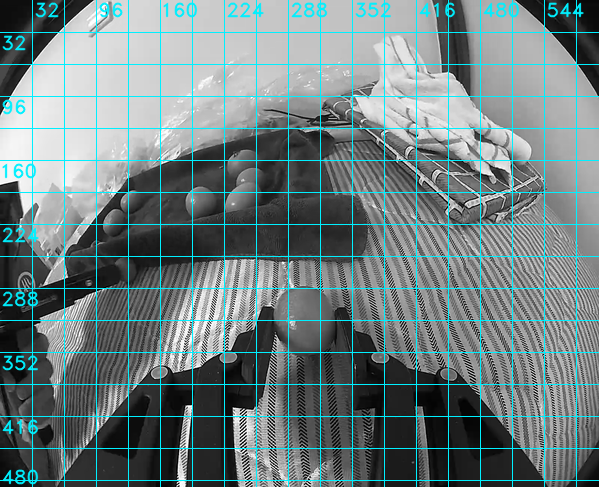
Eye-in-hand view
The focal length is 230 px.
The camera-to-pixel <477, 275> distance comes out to thirteen centimetres.
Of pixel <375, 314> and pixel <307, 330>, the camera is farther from pixel <375, 314>.
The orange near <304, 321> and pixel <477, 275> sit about thirteen centimetres from each other.
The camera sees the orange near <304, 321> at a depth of ten centimetres.
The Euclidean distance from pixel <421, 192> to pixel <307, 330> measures nineteen centimetres.
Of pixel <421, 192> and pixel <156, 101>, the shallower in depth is pixel <421, 192>.
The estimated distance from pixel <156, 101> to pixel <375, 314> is fifty-nine centimetres.
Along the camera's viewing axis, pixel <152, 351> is thirteen centimetres out.
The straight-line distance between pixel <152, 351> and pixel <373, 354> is fifteen centimetres.
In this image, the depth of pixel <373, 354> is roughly eight centimetres.
